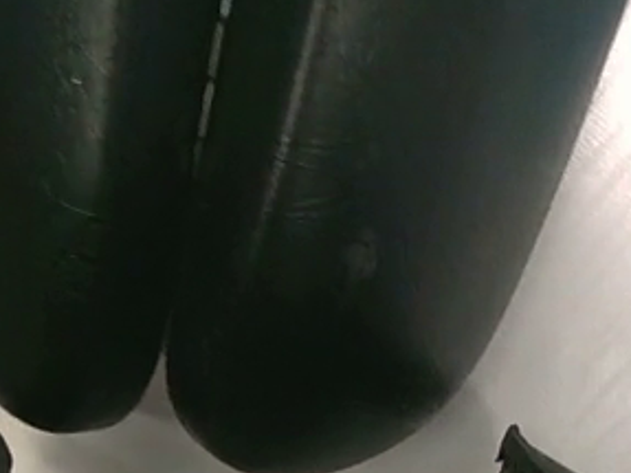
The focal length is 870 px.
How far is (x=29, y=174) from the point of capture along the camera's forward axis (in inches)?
3.91

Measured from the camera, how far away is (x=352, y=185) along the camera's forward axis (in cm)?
10.0

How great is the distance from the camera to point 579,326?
0.481ft

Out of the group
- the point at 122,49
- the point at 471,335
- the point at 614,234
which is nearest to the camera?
the point at 122,49

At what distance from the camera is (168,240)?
0.350ft

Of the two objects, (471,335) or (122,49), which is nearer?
(122,49)

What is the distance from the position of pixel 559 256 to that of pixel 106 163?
0.08m

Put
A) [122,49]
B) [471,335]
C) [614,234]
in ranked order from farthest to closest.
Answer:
[614,234]
[471,335]
[122,49]

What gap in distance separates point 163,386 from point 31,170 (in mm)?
64

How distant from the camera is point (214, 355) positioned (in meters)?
0.11

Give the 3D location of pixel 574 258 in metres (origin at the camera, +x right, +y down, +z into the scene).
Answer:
(0.043, 0.004, 0.144)

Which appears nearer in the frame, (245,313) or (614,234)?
(245,313)

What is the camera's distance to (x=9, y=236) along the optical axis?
102 mm

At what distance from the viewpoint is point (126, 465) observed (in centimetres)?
15.6

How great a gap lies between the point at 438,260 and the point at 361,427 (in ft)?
0.09

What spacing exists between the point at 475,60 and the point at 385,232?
0.02 m

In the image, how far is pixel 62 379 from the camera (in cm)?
10.9

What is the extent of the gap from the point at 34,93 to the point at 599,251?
92mm

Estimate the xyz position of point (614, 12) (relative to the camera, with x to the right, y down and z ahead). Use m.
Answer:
(0.039, -0.029, 0.118)

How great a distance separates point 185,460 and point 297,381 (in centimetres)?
5.7

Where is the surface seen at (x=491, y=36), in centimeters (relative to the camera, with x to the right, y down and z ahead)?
(1.9, -2.2, 10.0)

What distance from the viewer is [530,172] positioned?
114 millimetres
